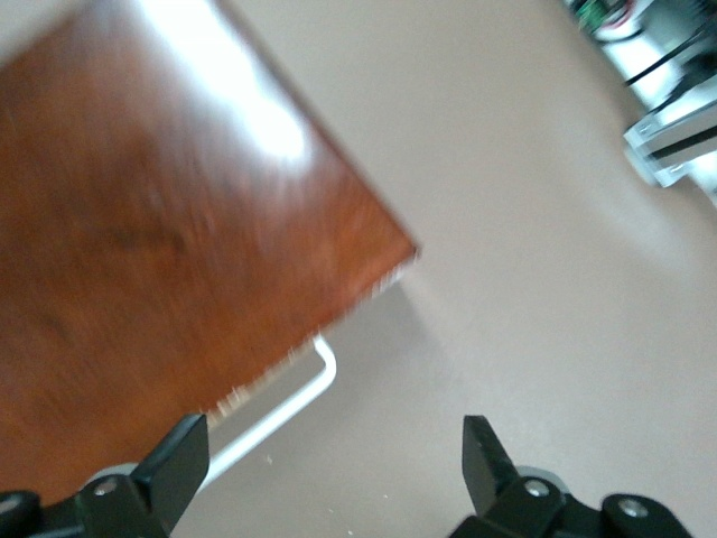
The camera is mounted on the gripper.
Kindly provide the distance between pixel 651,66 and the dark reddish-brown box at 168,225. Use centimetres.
55 cm.
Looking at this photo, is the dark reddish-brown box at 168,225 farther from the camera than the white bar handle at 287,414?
No.
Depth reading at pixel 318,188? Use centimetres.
27 cm.
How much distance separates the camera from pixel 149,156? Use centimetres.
27 cm.
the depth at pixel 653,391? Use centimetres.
49 cm.
